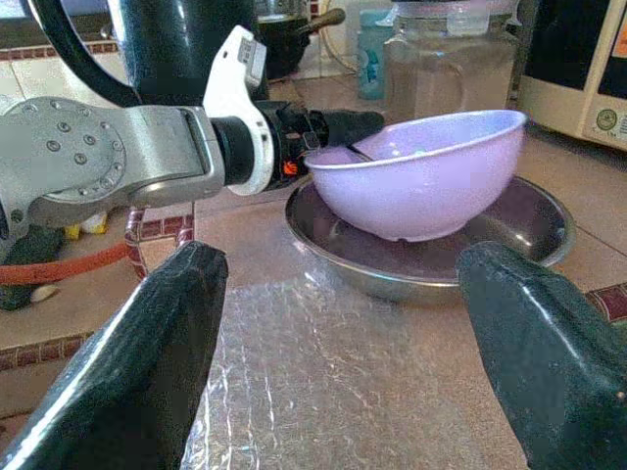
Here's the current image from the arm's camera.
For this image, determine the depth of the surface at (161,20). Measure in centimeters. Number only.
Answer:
36.4
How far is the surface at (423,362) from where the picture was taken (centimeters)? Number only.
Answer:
19.8
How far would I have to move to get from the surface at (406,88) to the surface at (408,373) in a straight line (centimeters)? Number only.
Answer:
32.7
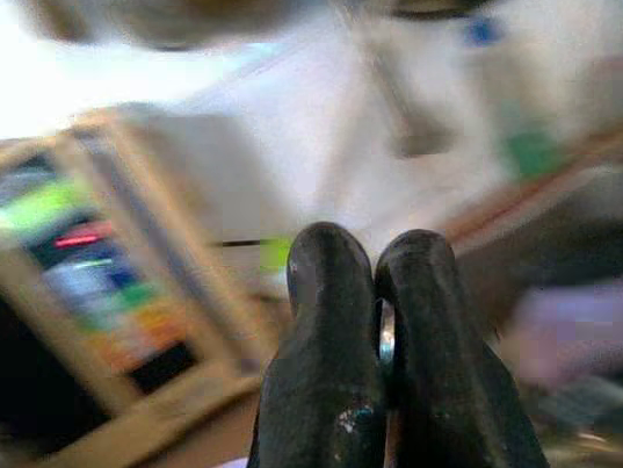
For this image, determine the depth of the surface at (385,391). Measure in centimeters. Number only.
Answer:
6.3
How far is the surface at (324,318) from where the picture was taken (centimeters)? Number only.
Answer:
7.0
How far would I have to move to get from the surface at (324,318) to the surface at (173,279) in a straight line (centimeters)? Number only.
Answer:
34.7
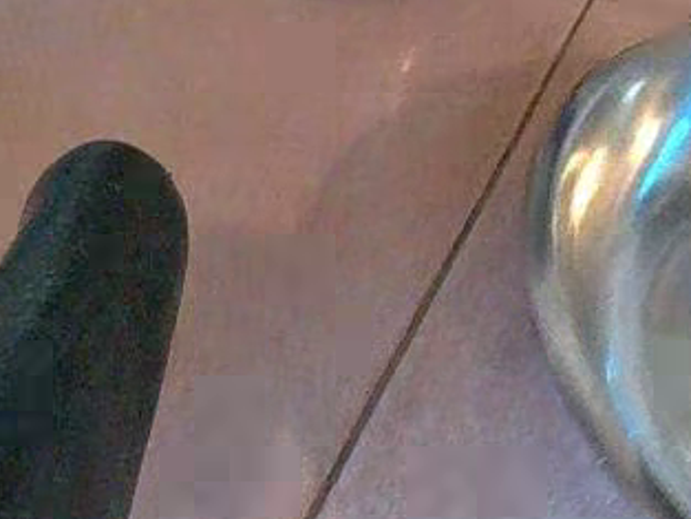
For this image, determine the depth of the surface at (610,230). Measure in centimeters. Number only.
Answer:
18.4
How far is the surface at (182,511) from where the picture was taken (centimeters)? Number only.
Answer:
14.8
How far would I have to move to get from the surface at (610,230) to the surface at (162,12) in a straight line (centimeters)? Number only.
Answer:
14.1
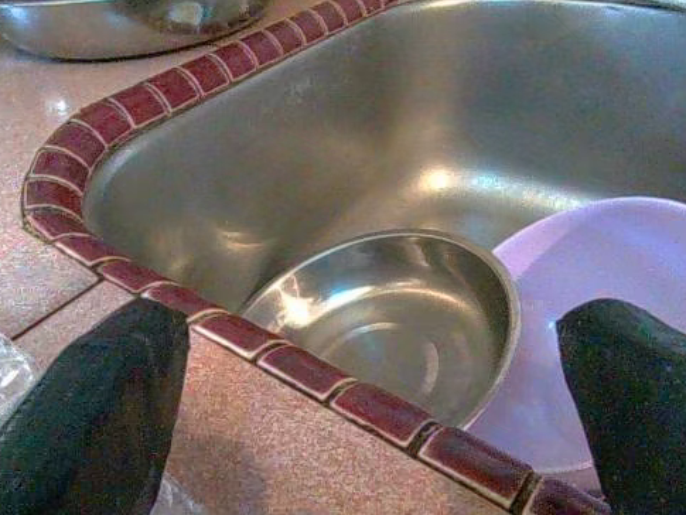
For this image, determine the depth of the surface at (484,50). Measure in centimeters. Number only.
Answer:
37.0
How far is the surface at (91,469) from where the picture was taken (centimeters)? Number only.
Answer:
6.1
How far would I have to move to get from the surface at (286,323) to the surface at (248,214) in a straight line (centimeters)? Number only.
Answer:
6.3
